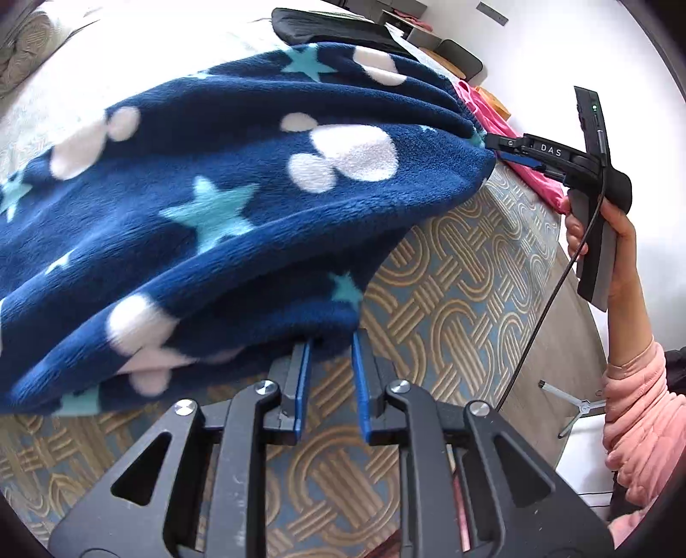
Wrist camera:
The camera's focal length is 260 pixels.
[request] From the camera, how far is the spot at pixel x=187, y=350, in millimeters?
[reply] 89 mm
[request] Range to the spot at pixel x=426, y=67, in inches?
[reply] 8.6 in
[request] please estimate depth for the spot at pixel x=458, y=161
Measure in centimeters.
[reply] 18.7 cm
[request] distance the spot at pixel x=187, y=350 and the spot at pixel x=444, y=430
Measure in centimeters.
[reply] 9.4 cm
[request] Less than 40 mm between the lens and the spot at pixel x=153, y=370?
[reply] no
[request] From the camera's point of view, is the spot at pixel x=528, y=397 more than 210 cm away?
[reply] no
